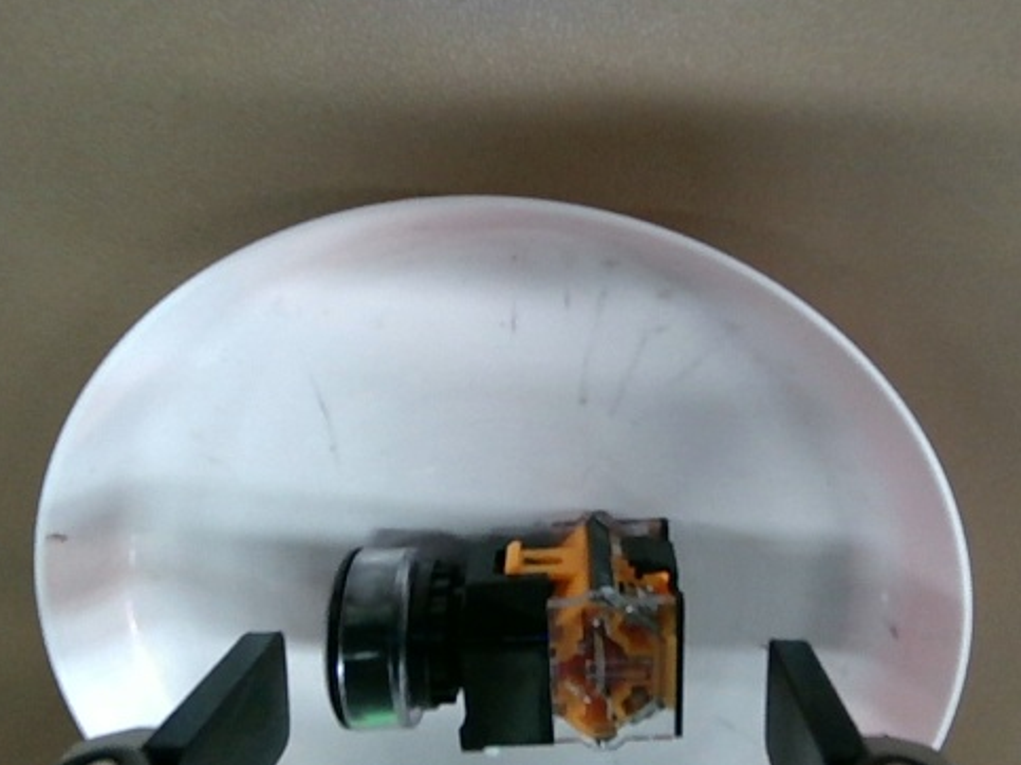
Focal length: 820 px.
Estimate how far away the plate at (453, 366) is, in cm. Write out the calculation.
Real size ≈ 17.5 cm
Edges: (36, 530), (960, 530)
Apparent size = 960 - 36 = 924 px
Depth = focal length × real size / apparent size = 820 × 17.5 / 924 = 15.5 cm
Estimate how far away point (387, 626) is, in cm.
15.1
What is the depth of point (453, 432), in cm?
16.6
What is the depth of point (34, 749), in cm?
20.0
